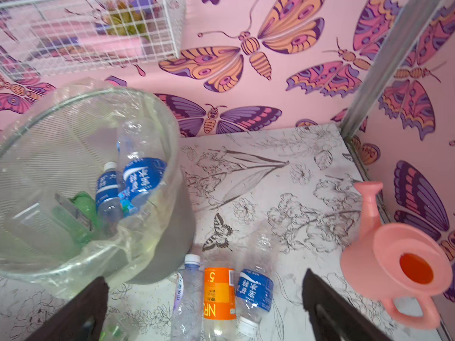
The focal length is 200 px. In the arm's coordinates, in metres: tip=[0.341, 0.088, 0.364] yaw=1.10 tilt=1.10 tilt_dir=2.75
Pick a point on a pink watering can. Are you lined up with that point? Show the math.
Pink watering can: pixel (394, 263)
Where the gripper would land if lowered vertically: (233, 319)
Offset right in the picture ≈ 0.243 m
Offset up in the picture ≈ 0.061 m
Picture right, in the arm's axes = (cos(yaw), sin(yaw)) = (cos(1.10), sin(1.10)) = (0.454, 0.891)
Picture up, in the arm's axes = (-sin(yaw), cos(yaw)) = (-0.891, 0.454)
Move = offset right · picture right + offset up · picture up = 0.243 · (0.454, 0.891) + 0.061 · (-0.891, 0.454) = (0.056, 0.244) m
Target = tip + move = (0.341, 0.088) + (0.056, 0.244) = (0.397, 0.332) m
Length of the move = √(0.056² + 0.244²) = 0.250 m
Lined up (within 0.02 m)? 0.250 ≥ 0.02, so no
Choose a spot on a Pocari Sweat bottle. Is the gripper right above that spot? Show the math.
Pocari Sweat bottle: pixel (254, 291)
Where the gripper would land if lowered vertically: (233, 319)
Offset right in the picture ≈ 0.040 m
Offset up in the picture ≈ 0.037 m
Picture right, in the arm's axes = (cos(yaw), sin(yaw)) = (cos(1.10), sin(1.10)) = (0.454, 0.891)
Picture up, in the arm's axes = (-sin(yaw), cos(yaw)) = (-0.891, 0.454)
Move = offset right · picture right + offset up · picture up = 0.040 · (0.454, 0.891) + 0.037 · (-0.891, 0.454) = (-0.015, 0.052) m
Target = tip + move = (0.341, 0.088) + (-0.015, 0.052) = (0.326, 0.140) m
Length of the move = √((-0.015)² + 0.052²) = 0.054 m
Lined up (within 0.02 m)? 0.054 ≥ 0.02, so no
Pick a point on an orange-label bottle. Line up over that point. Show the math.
Orange-label bottle: pixel (219, 277)
Where the gripper would land if lowered vertically: (233, 319)
Offset right in the picture ≈ -0.021 m
Offset up in the picture ≈ 0.059 m
Picture right, in the arm's axes = (cos(yaw), sin(yaw)) = (cos(1.10), sin(1.10)) = (0.454, 0.891)
Picture up, in the arm's axes = (-sin(yaw), cos(yaw)) = (-0.891, 0.454)
Move = offset right · picture right + offset up · picture up = -0.021 · (0.454, 0.891) + 0.059 · (-0.891, 0.454) = (-0.062, 0.008) m
Target = tip + move = (0.341, 0.088) + (-0.062, 0.008) = (0.279, 0.096) m
Length of the move = √((-0.062)² + 0.008²) = 0.063 m
Already lined up (within 0.02 m)? 0.063 ≥ 0.02, so no
